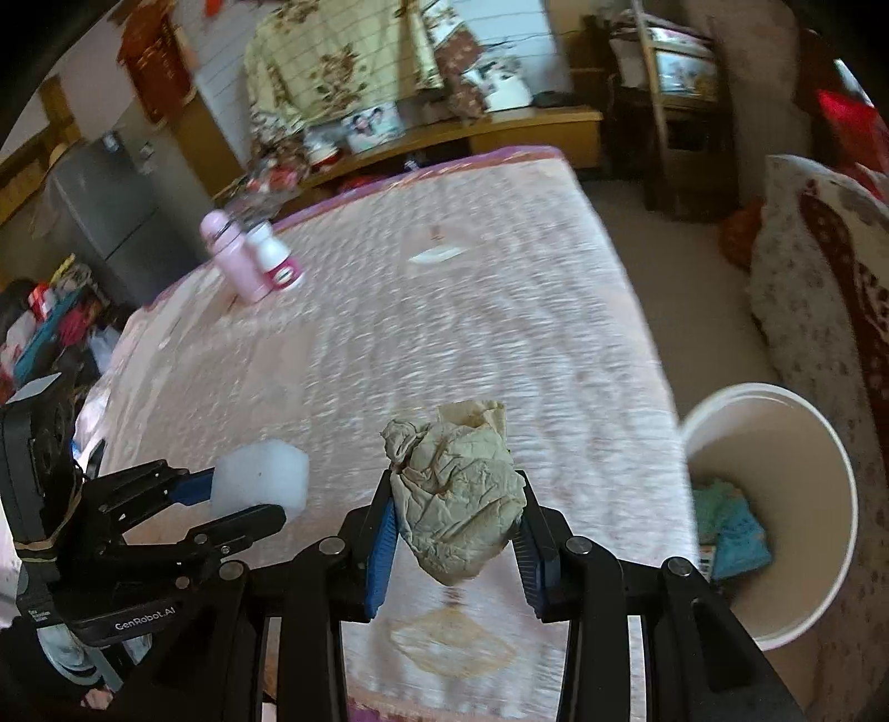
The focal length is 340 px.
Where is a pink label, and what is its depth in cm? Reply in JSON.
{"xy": [284, 274], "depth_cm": 43.3}
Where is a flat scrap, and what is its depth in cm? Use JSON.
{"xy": [436, 256], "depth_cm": 38.1}
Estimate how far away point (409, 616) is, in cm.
17.1
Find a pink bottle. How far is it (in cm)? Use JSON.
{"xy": [230, 257], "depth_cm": 40.5}
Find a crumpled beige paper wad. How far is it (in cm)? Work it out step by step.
Position in the image: (458, 494)
Edges: (396, 508), (519, 477)
Size in pixels = √((519 - 396)² + (508 - 477)²) = 127 px
Real size ≈ 3.7 cm
Depth = focal length · real size / size in pixels = 340 · 3.7 / 127 = 9.9 cm
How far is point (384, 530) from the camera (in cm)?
8.7
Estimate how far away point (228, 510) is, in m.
0.143
